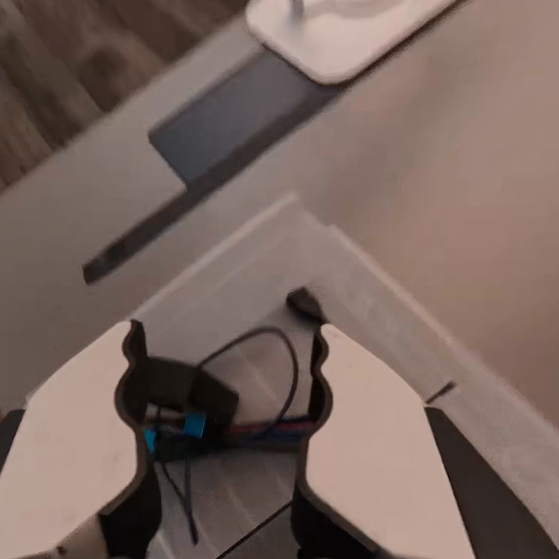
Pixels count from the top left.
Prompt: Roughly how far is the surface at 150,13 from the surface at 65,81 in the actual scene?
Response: 451 mm.

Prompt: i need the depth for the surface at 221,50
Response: 497 mm.

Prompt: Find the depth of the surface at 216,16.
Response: 1737 mm.

